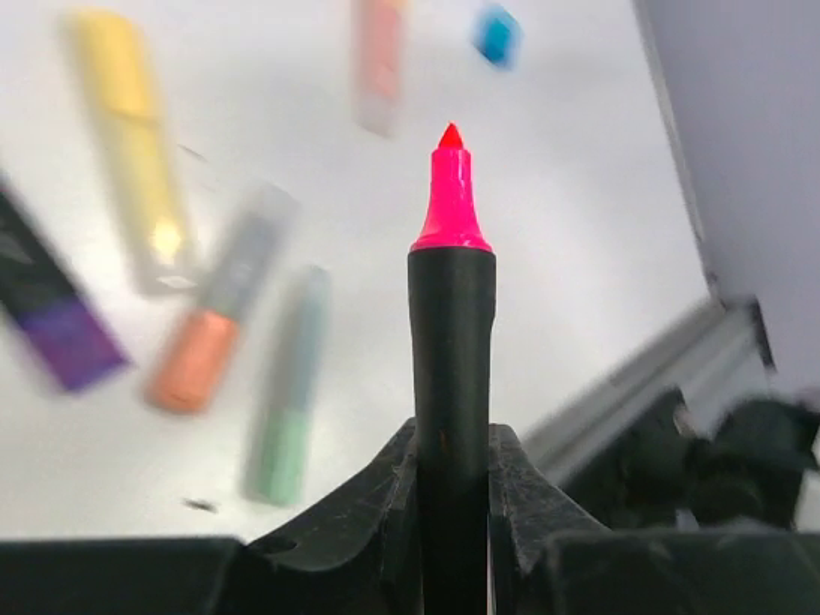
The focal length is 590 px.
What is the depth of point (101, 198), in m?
0.245
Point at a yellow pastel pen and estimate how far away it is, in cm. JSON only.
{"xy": [111, 48], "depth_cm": 23.9}
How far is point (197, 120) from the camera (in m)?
0.274
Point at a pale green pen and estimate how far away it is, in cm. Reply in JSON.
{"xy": [285, 446], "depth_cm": 28.0}
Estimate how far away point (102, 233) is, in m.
0.245
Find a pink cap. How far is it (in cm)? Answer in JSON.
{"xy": [451, 225], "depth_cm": 10.7}
